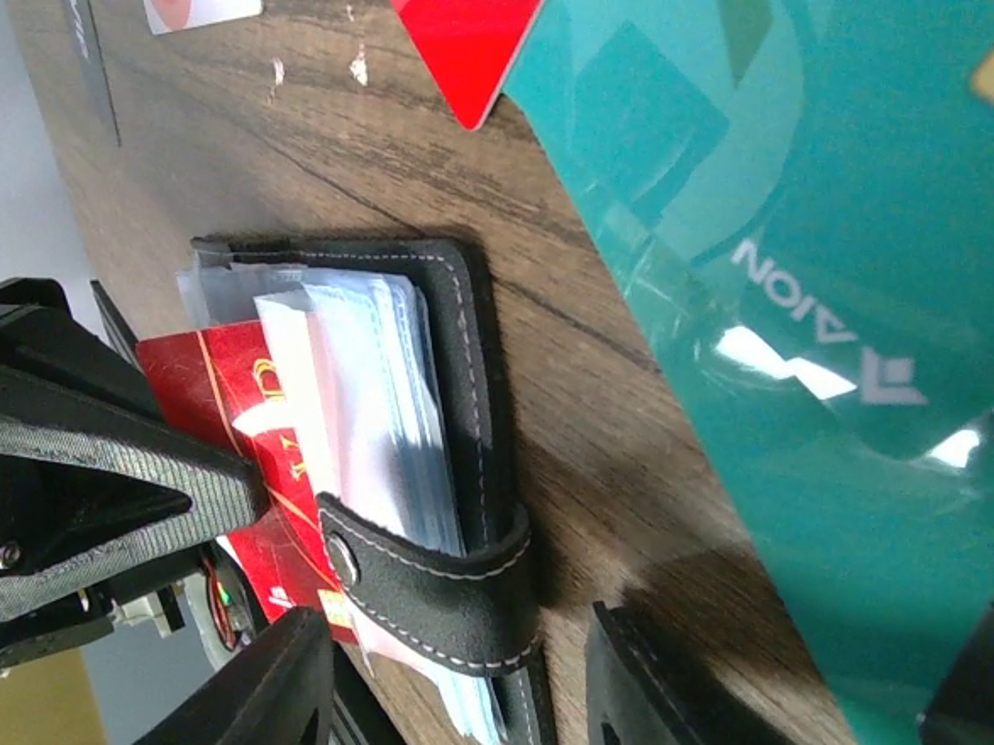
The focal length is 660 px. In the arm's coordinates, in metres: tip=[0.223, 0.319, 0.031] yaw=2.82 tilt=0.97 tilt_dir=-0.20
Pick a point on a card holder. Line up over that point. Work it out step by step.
Card holder: at (464, 613)
Spot straight below the gripper: (472, 637)
Gap right in the picture ~ -0.001 m
Gap up in the picture ~ 0.005 m
Picture right, in the arm's axes = (cos(yaw), sin(yaw)) = (cos(2.82), sin(2.82)) = (-0.949, 0.316)
Picture up, in the arm's axes = (-sin(yaw), cos(yaw)) = (-0.316, -0.949)
Move = gap right * picture right + gap up * picture up = -0.001 * (-0.949, 0.316) + 0.005 * (-0.316, -0.949) = (-0.001, -0.005) m
Goal = tip + move = (0.223, 0.319) + (-0.001, -0.005) = (0.222, 0.314) m
Distance to move = sqrt((-0.001)**2 + (-0.005)**2) = 0.005 m
Lined up already (within 0.02 m)? 0.005 < 0.02, so yes
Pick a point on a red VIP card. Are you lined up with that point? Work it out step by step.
Red VIP card: at (469, 41)
Spot straight below the gripper: (472, 637)
Gap right in the picture ~ -0.019 m
Gap up in the picture ~ 0.076 m
Picture right, in the arm's axes = (cos(yaw), sin(yaw)) = (cos(2.82), sin(2.82)) = (-0.949, 0.316)
Picture up, in the arm's axes = (-sin(yaw), cos(yaw)) = (-0.316, -0.949)
Move = gap right * picture right + gap up * picture up = -0.019 * (-0.949, 0.316) + 0.076 * (-0.316, -0.949) = (-0.006, -0.078) m
Goal = tip + move = (0.223, 0.319) + (-0.006, -0.078) = (0.217, 0.241) m
Distance to move = sqrt((-0.006)**2 + (-0.078)**2) = 0.078 m
Lined up (within 0.02 m)? 0.078 >= 0.02, so no
